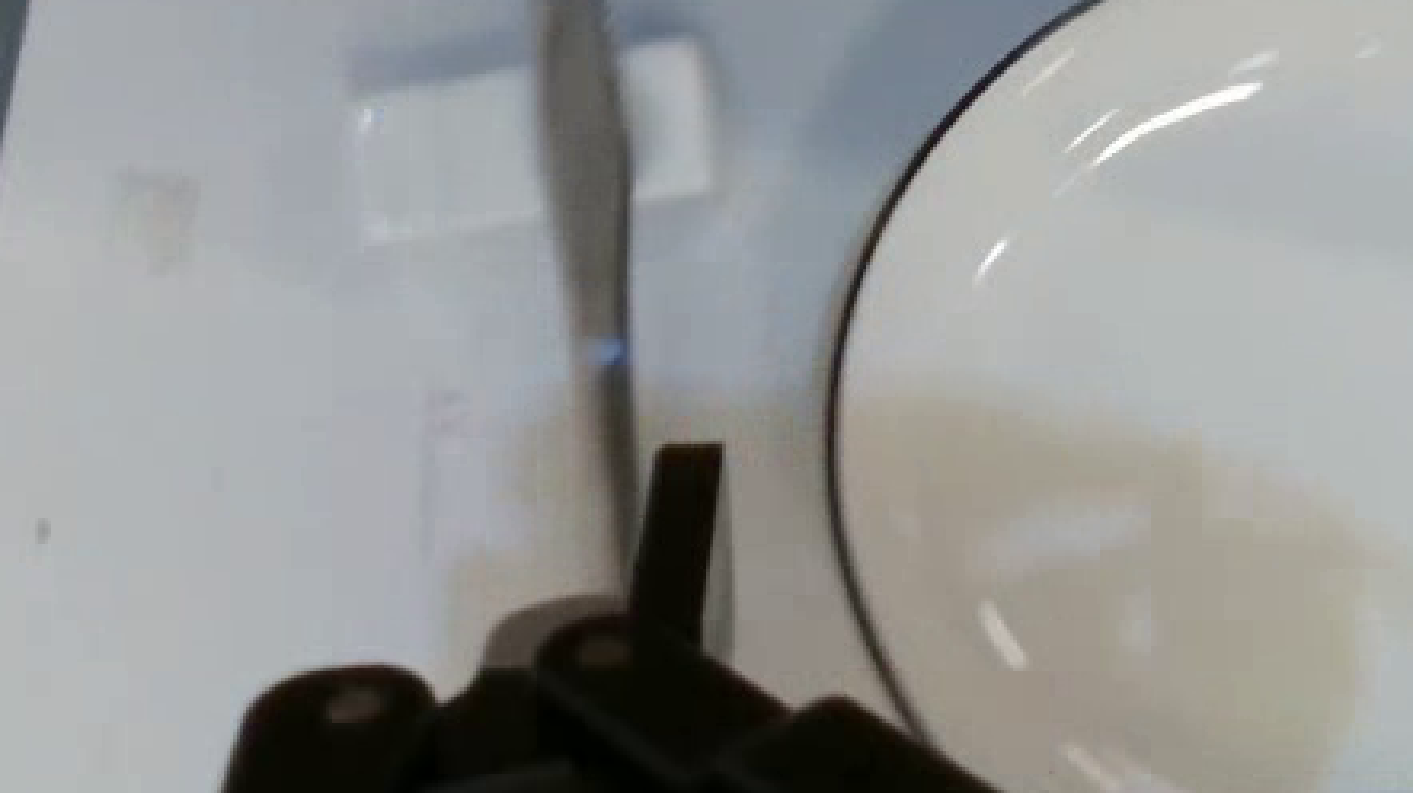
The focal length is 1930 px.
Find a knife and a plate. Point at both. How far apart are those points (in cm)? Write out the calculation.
Knife: at (583, 129), depth ≈ 38.5 cm
Plate: at (1257, 311), depth ≈ 36.1 cm
Offset in the image plane ≈ 13.3 cm
Depth offset = 38.5 − 36.1 = 2.4 cm
Straight-line distance = √(offset in the image plane² + depth offset²) = √(13.3² + 2.4²) = 13.5 cm
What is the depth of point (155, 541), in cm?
40.0
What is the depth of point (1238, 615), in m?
0.357
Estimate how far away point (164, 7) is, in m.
0.411
